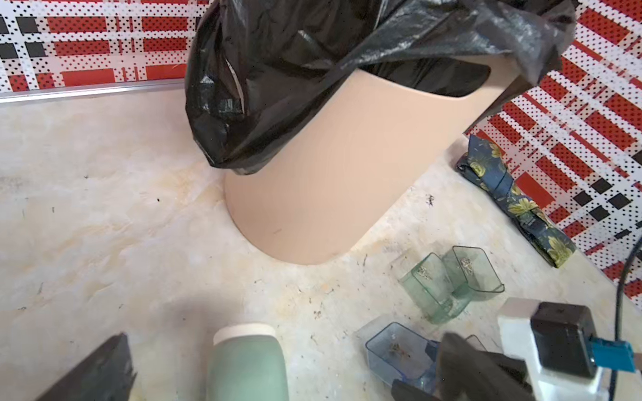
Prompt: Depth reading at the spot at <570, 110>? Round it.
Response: 60 centimetres or so.

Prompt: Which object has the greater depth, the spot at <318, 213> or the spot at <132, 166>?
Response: Probably the spot at <132, 166>.

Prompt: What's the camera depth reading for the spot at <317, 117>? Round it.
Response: It's 21 centimetres away.

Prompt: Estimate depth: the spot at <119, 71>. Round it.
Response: It's 45 centimetres away.

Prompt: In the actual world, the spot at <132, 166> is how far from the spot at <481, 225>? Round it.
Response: About 51 centimetres, straight-line.

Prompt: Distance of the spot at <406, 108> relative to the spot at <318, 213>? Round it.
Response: That's roughly 13 centimetres.

